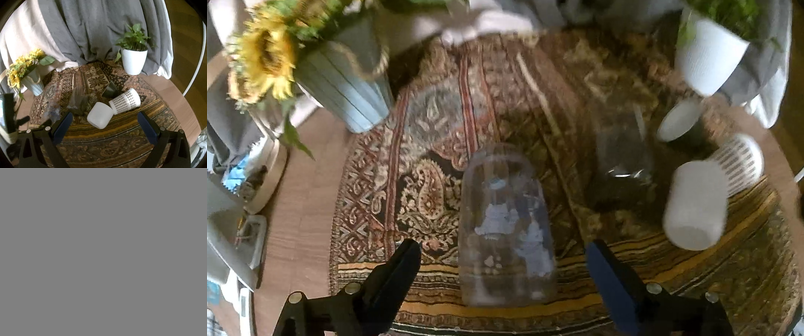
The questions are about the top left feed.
Estimate how far from the lens the dark cup at (110,89) is. Answer in a sentence. The depth is 29.1 cm.
Estimate the camera's range to the checked white cup at (124,102). Tell me briefly. 24.2 cm from the camera.
Camera-to-white potted plant at (134,60) range? Answer in a sentence. It's 34.6 cm away.
Please report the distance between the lens and the white plastic cup at (99,115). Answer in a sentence. The white plastic cup at (99,115) sits about 21.6 cm away.
